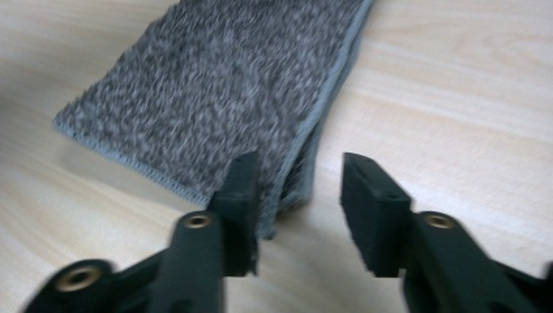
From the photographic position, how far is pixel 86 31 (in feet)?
0.750

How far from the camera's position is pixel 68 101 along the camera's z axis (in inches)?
7.36

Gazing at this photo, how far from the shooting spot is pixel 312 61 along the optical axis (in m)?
0.168

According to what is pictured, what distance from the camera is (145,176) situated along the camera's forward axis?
147 millimetres

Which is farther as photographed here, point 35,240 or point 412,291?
point 35,240

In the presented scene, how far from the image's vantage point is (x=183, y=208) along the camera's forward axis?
0.443ft

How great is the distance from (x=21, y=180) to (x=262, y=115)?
14.0 cm

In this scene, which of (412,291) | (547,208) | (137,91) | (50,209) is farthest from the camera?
(137,91)

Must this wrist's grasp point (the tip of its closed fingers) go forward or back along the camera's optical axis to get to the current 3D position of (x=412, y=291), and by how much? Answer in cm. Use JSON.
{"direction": "back", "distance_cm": 4.6}

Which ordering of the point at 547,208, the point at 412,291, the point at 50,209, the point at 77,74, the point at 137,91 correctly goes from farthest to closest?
1. the point at 77,74
2. the point at 137,91
3. the point at 50,209
4. the point at 547,208
5. the point at 412,291

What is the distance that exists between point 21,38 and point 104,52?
0.090 m

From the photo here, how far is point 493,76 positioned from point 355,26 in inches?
3.29

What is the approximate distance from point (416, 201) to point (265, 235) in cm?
6.9

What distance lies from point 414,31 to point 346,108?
0.265ft

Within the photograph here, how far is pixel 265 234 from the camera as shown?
4.80 inches

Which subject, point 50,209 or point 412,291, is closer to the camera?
point 412,291

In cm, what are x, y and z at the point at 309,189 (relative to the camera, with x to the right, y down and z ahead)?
(1.6, 1.5, 13.4)

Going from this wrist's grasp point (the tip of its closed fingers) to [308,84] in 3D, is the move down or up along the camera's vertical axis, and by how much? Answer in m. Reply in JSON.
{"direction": "up", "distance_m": 0.050}

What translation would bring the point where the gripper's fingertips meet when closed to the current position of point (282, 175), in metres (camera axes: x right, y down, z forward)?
(-0.006, 0.000, 0.011)

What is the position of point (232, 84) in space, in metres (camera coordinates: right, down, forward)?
(-0.026, -0.044, 0.171)

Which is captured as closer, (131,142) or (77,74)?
(131,142)

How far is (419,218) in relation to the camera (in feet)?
0.224

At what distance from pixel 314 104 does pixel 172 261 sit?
11.6cm

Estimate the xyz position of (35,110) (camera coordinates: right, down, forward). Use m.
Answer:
(-0.158, -0.031, 0.186)

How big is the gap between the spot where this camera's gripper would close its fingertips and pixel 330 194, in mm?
29

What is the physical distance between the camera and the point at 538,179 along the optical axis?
0.415ft

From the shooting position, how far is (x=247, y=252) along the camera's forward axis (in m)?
0.073
